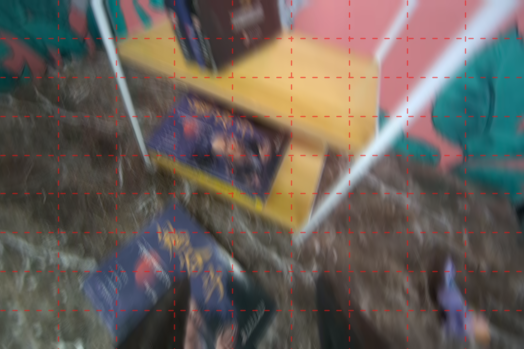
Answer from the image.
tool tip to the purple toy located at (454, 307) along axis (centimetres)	12
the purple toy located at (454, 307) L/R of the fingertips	right
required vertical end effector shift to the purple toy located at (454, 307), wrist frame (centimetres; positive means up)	-21
